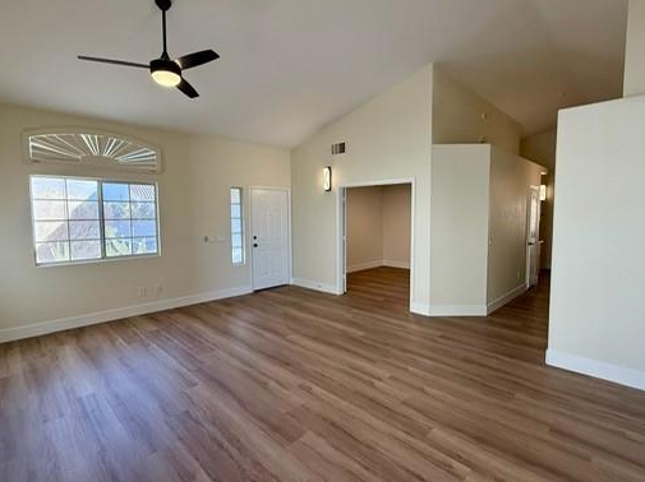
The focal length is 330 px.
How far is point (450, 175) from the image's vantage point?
4.89 m

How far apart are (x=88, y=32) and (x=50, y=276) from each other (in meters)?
3.19

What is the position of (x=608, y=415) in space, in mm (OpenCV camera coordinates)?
(2265, 1375, 2592)

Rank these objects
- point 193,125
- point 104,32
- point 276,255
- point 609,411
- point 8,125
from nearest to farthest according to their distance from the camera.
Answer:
point 609,411, point 104,32, point 8,125, point 193,125, point 276,255

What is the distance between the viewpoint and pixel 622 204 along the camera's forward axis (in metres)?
3.00

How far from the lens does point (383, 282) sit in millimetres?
7680

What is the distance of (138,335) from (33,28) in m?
3.48

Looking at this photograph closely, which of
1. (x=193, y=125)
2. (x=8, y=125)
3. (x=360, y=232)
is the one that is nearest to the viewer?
(x=8, y=125)

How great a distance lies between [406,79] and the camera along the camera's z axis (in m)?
5.09

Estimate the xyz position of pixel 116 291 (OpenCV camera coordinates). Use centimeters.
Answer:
(-312, 76, 520)

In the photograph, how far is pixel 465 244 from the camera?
4958 millimetres

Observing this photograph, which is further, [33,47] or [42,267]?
[42,267]

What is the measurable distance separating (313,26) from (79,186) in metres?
3.88

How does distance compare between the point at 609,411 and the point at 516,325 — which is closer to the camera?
the point at 609,411

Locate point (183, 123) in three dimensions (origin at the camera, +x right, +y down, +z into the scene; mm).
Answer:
(-2197, -1879, 5328)

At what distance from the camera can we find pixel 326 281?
6710 mm

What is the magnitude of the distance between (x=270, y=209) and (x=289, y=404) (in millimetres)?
4692

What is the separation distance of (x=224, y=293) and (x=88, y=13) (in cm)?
457

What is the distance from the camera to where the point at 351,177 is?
6011 mm

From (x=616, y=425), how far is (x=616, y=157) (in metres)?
2.29

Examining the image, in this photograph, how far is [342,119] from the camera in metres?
6.10

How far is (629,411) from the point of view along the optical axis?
2642 millimetres
